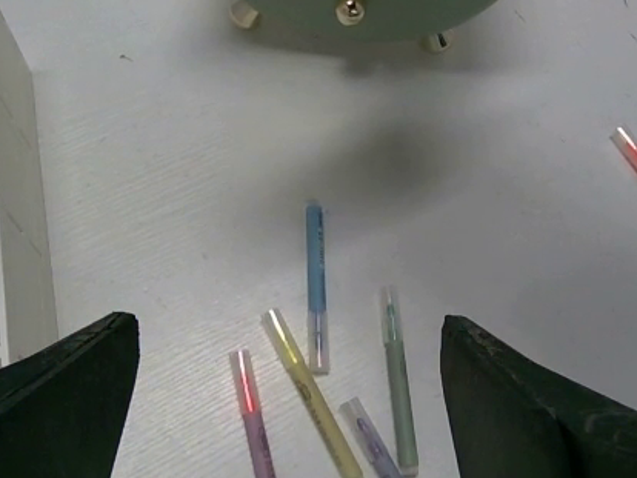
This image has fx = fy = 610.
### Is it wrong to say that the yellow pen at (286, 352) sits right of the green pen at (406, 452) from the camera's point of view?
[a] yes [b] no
[a] yes

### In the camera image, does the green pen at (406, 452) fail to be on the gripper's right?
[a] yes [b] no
[b] no

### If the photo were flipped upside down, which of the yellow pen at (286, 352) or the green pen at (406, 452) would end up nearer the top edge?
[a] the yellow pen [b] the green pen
[b] the green pen

